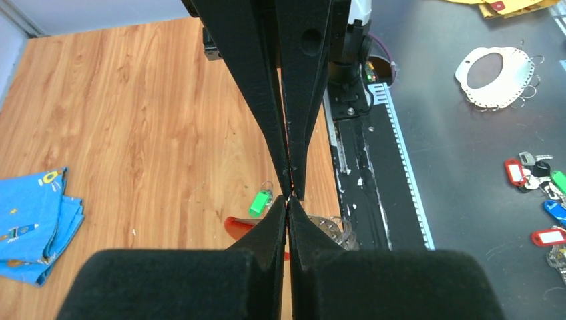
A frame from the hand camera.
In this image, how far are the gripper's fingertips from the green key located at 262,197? 0.349 meters.
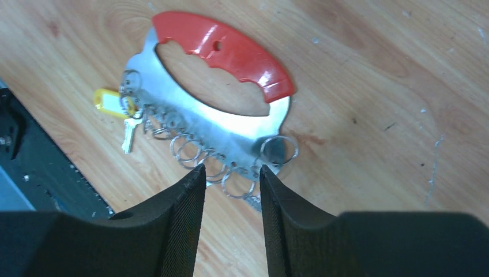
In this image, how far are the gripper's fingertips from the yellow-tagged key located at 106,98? 0.148 meters.
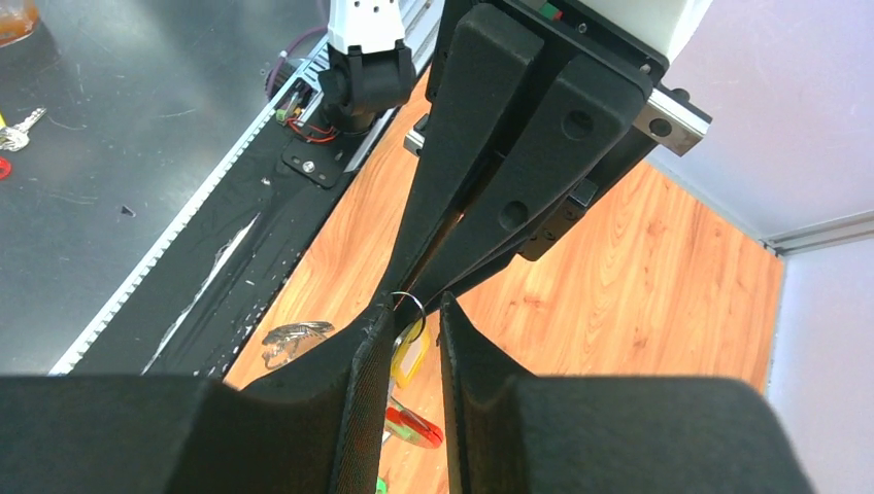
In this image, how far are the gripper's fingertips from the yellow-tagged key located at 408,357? 0.026 meters.
